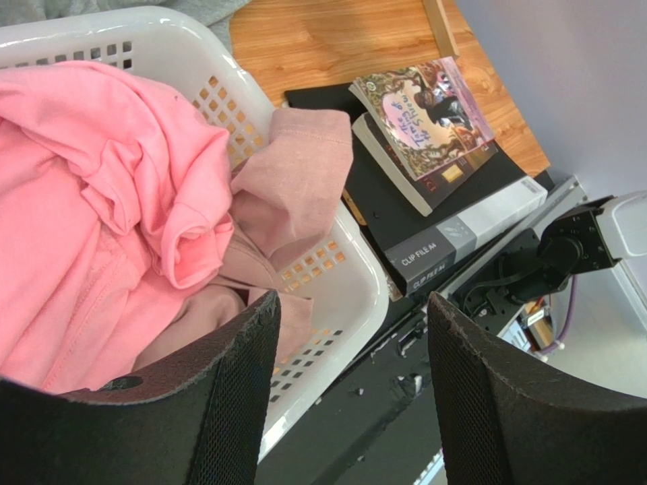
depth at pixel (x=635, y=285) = 714 millimetres
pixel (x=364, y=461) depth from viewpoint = 372 millimetres
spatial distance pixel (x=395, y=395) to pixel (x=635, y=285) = 564 millimetres
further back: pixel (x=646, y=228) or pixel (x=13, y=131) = pixel (x=646, y=228)
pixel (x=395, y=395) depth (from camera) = 410 millimetres
